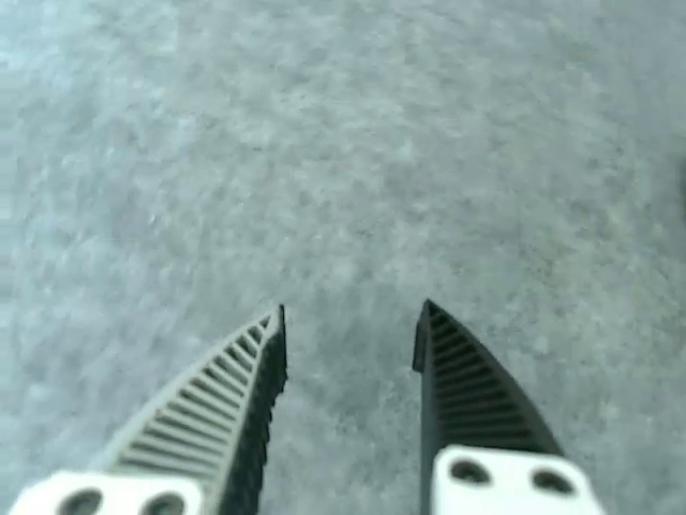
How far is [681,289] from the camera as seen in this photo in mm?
182

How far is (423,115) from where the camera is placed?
0.186 metres

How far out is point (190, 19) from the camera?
0.611ft

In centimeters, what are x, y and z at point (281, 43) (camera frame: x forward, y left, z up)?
(18.7, 2.3, 8.3)

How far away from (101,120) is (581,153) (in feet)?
0.593

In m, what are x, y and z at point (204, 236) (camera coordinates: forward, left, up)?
(0.171, 0.048, 0.008)

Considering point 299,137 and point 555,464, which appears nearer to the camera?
point 555,464

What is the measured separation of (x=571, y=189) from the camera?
18.6 centimetres

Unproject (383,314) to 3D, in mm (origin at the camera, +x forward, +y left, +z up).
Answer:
(171, -15, -19)

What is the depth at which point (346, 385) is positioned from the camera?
0.545 ft

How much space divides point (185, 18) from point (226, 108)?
40 mm

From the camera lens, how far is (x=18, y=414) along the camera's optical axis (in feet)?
0.512

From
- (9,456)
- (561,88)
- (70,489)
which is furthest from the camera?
(561,88)

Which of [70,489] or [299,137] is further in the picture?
[299,137]

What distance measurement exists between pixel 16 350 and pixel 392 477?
13.2 centimetres

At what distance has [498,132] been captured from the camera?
0.188 m

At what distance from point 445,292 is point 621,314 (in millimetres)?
66

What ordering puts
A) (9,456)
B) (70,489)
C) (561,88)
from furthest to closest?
(561,88) > (9,456) > (70,489)

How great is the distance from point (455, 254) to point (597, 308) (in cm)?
5.6

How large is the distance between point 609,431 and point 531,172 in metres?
0.098

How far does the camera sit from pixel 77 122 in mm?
174

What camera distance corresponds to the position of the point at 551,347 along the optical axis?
0.573ft
